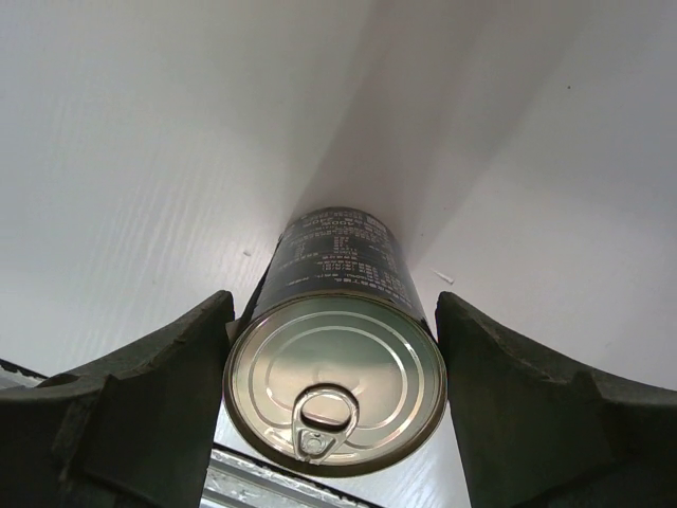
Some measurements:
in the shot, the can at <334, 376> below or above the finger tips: Below.
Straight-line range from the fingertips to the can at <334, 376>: 3 cm.
